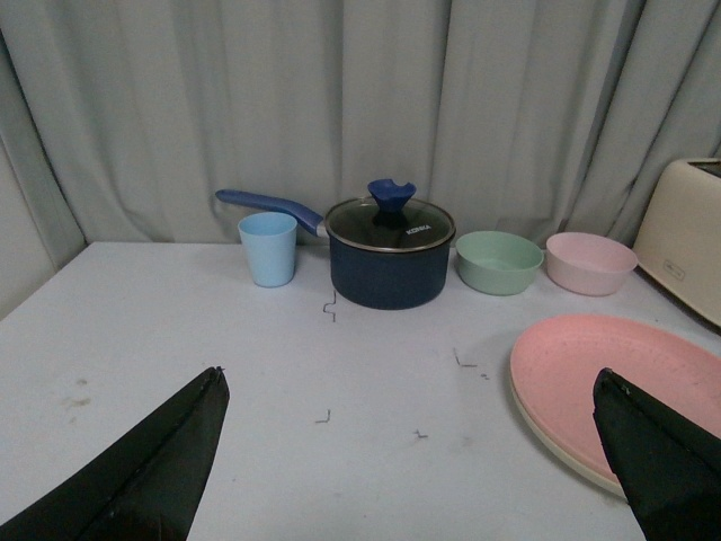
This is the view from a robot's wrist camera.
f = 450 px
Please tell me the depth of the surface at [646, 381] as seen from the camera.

45.3 cm

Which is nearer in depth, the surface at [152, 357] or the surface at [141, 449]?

the surface at [141, 449]

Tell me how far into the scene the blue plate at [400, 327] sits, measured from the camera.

blue plate not visible

